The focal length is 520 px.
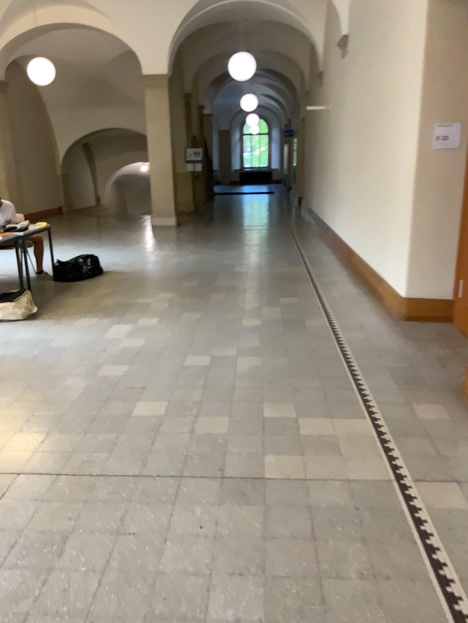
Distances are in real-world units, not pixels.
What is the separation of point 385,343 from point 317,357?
0.66 meters

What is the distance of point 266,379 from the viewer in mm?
3564

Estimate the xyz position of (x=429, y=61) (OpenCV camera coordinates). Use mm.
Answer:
(1613, -2009, 4242)

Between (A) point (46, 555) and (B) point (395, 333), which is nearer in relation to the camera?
(A) point (46, 555)

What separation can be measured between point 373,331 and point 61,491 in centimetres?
295

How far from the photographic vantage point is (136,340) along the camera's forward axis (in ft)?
14.2

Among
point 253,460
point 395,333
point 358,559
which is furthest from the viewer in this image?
point 395,333

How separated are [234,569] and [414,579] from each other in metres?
0.65

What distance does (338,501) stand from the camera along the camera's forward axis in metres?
2.29

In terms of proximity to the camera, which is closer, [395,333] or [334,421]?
[334,421]

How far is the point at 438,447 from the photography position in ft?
8.87

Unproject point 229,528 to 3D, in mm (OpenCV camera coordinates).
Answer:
(-16, 926, 2133)

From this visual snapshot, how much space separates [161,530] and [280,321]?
112 inches

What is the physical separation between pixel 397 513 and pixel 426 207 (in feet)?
10.1

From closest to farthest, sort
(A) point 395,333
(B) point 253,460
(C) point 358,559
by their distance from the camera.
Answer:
(C) point 358,559 < (B) point 253,460 < (A) point 395,333

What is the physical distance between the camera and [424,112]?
4.35 metres

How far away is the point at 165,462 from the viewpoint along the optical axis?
261 cm

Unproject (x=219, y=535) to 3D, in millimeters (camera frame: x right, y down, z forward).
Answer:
(-55, 937, 2090)

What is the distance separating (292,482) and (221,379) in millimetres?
1235

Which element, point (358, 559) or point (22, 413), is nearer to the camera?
point (358, 559)

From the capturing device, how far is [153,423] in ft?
9.81

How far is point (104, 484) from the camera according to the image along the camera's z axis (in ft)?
7.97

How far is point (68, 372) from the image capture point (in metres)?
3.71
